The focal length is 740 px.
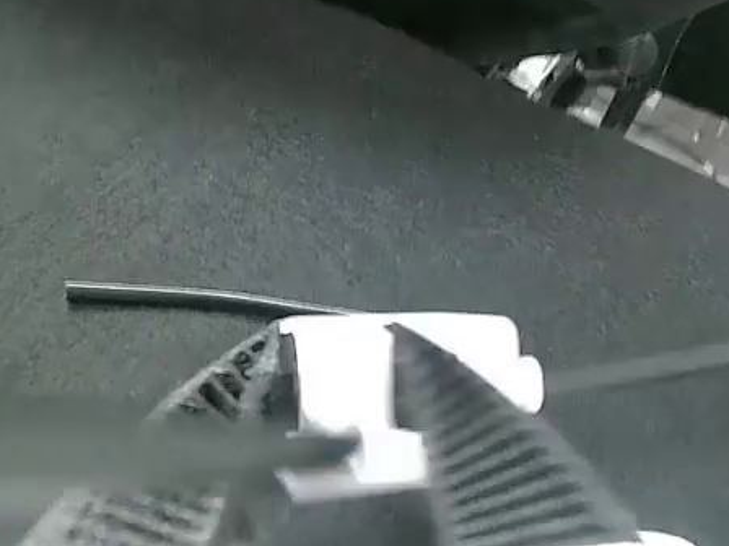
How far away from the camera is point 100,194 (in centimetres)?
24.8

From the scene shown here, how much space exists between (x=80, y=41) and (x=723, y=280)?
0.26 meters

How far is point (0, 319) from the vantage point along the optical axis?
0.699 feet

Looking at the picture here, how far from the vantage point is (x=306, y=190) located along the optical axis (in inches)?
10.29

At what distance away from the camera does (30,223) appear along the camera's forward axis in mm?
236

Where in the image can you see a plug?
(464,353)

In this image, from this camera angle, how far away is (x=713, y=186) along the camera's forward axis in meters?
0.29

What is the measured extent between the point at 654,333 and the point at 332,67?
0.17 meters

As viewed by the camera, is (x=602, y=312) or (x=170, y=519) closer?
(x=170, y=519)

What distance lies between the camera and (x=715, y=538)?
19.9 cm

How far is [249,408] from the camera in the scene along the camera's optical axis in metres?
0.11

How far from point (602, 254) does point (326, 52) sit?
0.14 m

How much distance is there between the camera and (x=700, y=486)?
0.21 metres

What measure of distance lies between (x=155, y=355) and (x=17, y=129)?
110 millimetres

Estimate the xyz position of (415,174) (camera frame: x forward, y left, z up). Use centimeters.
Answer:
(27.4, -1.9, 3.7)

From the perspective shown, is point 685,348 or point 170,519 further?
point 685,348

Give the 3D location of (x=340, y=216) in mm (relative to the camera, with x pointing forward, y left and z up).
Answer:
(255, 8, 19)

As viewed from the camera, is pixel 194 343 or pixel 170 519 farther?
pixel 194 343
